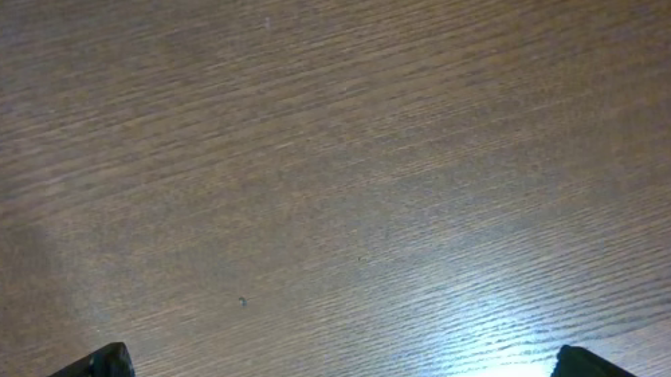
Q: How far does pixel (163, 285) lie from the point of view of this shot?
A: 22.9 centimeters
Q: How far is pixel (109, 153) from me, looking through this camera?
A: 22.1 centimeters
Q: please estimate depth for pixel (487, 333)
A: 25.0 centimeters
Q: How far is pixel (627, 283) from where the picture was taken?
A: 25.7 centimeters
